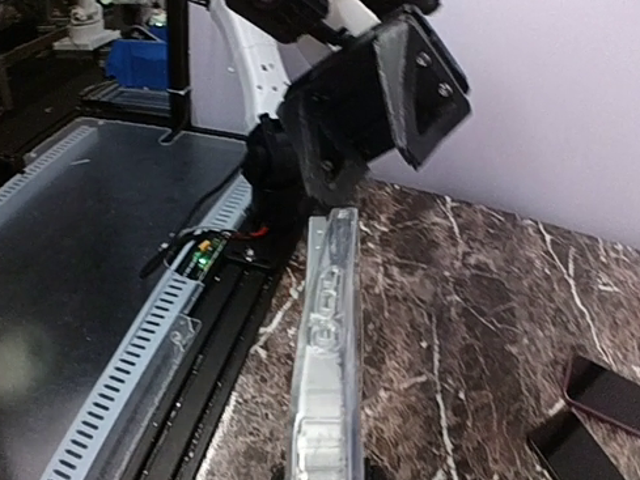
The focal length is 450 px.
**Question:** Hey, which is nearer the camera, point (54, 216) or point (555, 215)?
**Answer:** Point (54, 216)

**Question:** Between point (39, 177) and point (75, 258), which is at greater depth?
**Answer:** Point (39, 177)

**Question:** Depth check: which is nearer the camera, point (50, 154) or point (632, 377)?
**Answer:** Point (632, 377)

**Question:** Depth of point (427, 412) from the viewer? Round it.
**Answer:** Roughly 40 cm

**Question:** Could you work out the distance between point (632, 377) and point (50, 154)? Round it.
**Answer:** Roughly 95 cm

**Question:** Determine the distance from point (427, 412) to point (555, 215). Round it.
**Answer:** Roughly 49 cm

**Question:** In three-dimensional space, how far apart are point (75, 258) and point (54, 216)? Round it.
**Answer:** Roughly 11 cm

